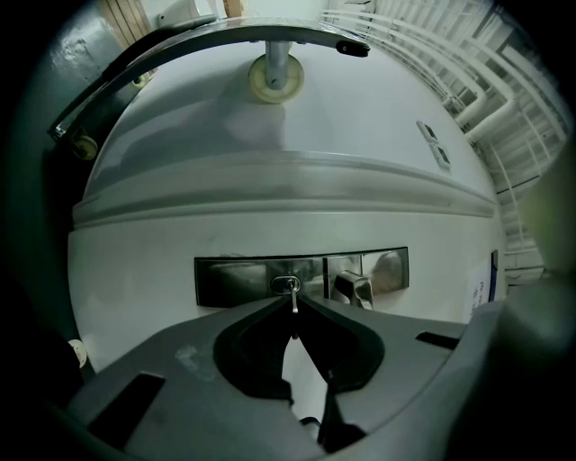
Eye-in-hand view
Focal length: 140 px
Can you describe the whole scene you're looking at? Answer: Through a wide fisheye view, I see a large white surface with a shiny metal plate holding a keyhole and a knob-like latch. My dark gripper jaws reach in from below, with their tips close to a small key. A curved metal bar is mounted above, and white pipes or rails are visible at the upper right.
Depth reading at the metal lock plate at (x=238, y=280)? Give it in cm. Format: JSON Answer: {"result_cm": 15.9}
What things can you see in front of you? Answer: I can see a white panel with a shiny metal plate, a key in a keyhole, a metal knob or latch, a curved metal bar on a round mount, some white pipes or rails, and my gripper's jaws.
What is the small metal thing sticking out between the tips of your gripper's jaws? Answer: It looks like a small key sitting in a keyhole.
